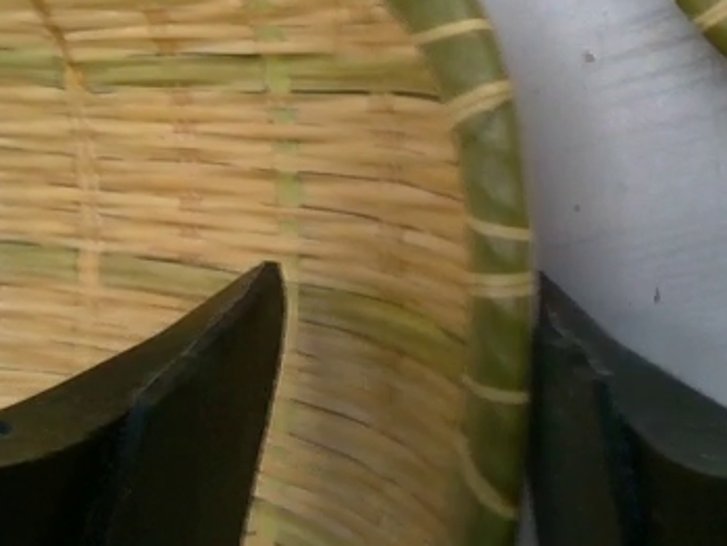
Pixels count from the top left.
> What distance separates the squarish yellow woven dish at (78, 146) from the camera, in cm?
I'd say 17.2 cm.
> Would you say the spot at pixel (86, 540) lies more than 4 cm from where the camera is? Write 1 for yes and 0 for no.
1
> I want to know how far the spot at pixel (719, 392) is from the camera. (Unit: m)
Looks like 0.133 m.
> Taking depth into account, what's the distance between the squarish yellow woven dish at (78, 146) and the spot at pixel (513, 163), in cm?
Estimated: 10.0 cm.
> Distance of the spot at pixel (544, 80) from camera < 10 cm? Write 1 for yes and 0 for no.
0
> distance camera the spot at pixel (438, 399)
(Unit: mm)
137 mm from the camera.
